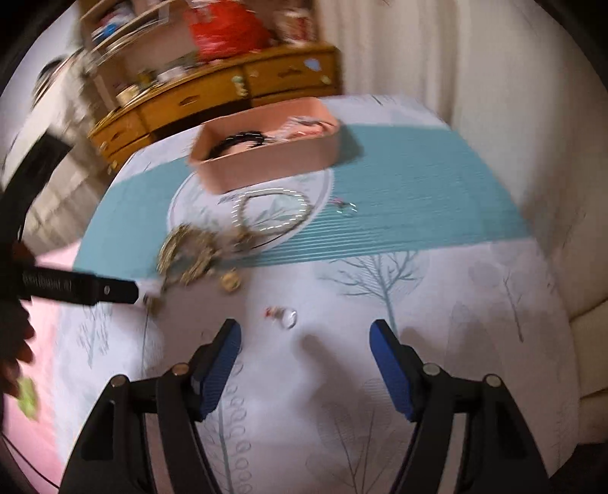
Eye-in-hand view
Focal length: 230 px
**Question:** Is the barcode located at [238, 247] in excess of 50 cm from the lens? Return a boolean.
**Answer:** There isn't a barcode in this view.

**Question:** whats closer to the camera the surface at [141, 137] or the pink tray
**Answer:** The pink tray, I think.

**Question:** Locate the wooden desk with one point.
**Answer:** [228, 91]

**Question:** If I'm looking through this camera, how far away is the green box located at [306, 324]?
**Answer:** No green box in view, so I can't say.

